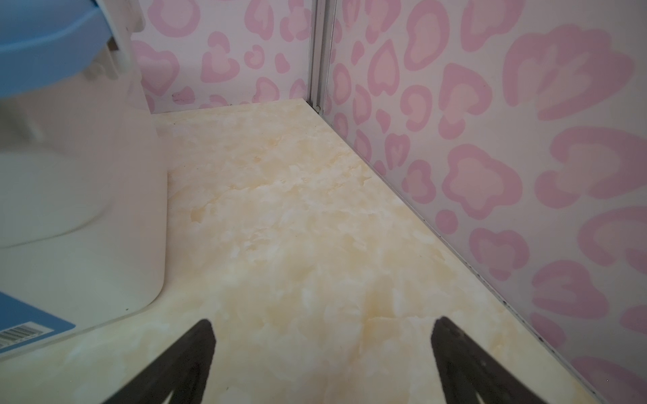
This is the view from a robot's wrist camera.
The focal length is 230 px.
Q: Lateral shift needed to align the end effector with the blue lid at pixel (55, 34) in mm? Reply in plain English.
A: 85 mm to the left.
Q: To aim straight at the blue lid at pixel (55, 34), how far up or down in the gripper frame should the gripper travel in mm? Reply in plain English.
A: Offset is 100 mm up.
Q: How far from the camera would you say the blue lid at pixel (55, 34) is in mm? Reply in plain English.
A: Depth: 73 mm.
